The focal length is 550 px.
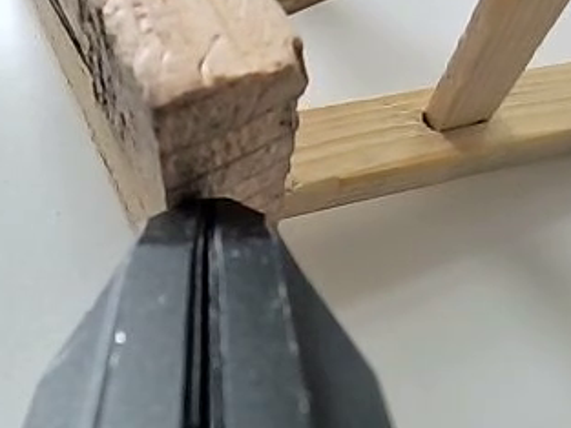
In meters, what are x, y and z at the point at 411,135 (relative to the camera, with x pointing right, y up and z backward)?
(0.046, 0.029, -0.208)

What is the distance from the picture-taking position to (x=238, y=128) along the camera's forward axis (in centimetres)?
8.4

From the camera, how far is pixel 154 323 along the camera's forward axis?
0.218 ft

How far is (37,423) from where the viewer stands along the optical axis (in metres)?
0.061

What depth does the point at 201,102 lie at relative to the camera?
75 millimetres

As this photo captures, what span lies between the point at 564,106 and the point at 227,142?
185 millimetres

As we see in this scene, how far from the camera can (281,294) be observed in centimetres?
7.1

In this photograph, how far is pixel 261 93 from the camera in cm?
8.0

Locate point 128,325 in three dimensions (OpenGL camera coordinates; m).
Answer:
(-0.019, -0.013, -0.066)

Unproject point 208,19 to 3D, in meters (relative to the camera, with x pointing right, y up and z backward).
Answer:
(-0.011, 0.029, -0.079)

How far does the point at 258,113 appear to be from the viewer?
0.083 meters

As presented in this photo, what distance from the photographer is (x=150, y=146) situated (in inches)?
3.23

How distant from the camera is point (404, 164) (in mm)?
203
